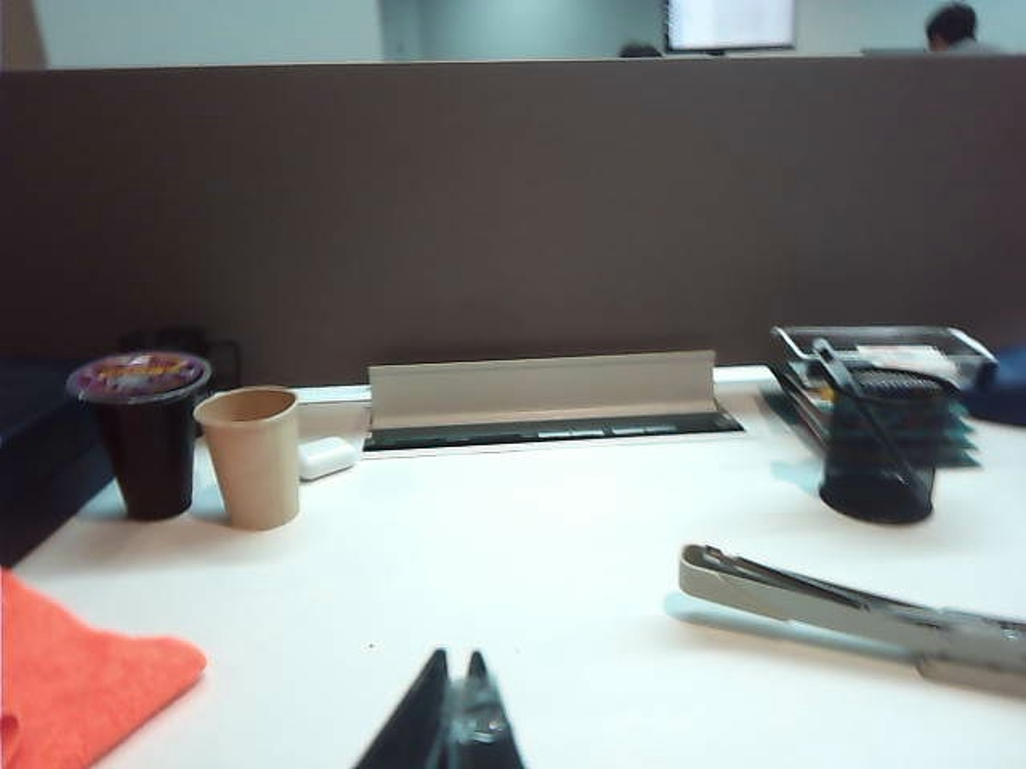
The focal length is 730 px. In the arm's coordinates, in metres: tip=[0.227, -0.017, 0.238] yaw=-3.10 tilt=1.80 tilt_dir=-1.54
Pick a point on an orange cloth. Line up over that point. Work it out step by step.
Orange cloth: pixel (72, 681)
Going straight down, the gripper lands: below the picture
Error right in the picture ≈ -0.239 m
Error up in the picture ≈ 0.246 m
Picture right, in the arm's axes = (cos(yaw), sin(yaw)) = (cos(-3.10), sin(-3.10)) = (-0.999, -0.042)
Picture up, in the arm's axes = (-sin(yaw), cos(yaw)) = (0.042, -0.999)
Move = error right × picture right + error up × picture up = -0.239 × (-0.999, -0.042) + 0.246 × (0.042, -0.999) = (0.249, -0.236) m
New position = tip + move = (0.227, -0.017) + (0.249, -0.236) = (0.476, -0.253) m
Length of the move = √(0.249² + (-0.236)²) = 0.343 m
Lined up before the move (within 0.02 m)? 0.343 ≥ 0.02, so no
